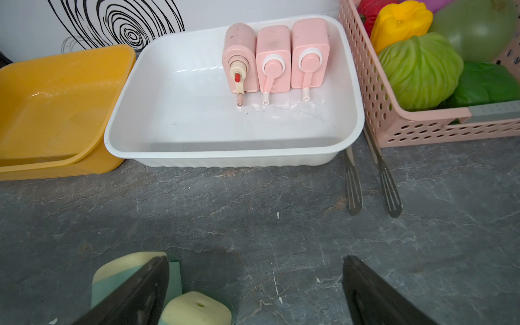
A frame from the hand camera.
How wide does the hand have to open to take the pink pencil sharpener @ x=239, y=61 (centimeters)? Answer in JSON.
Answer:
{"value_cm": 5.1}
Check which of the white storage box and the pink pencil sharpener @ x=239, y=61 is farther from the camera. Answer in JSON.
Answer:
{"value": "white storage box"}
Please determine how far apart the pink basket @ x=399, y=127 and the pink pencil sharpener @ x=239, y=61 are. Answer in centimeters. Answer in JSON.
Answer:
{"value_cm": 23.1}
